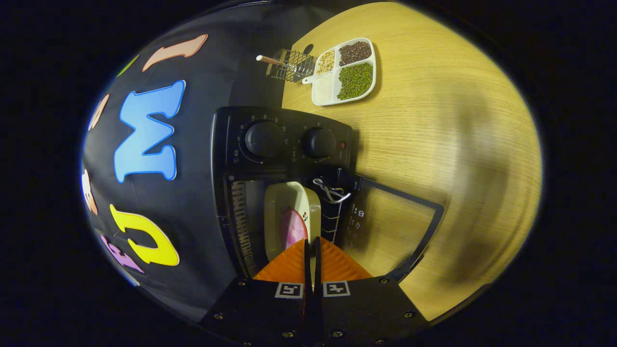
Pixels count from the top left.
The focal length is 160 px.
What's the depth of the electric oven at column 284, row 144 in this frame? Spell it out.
six inches
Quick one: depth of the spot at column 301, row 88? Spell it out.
thirteen inches
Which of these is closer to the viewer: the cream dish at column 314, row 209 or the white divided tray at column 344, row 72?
the cream dish
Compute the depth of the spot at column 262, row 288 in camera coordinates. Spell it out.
two inches
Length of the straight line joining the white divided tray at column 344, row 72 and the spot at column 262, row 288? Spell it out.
twelve inches
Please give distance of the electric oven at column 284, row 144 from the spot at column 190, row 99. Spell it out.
eighteen inches
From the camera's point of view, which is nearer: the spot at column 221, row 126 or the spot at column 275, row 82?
the spot at column 221, row 126
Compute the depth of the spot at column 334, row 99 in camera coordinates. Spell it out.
nine inches
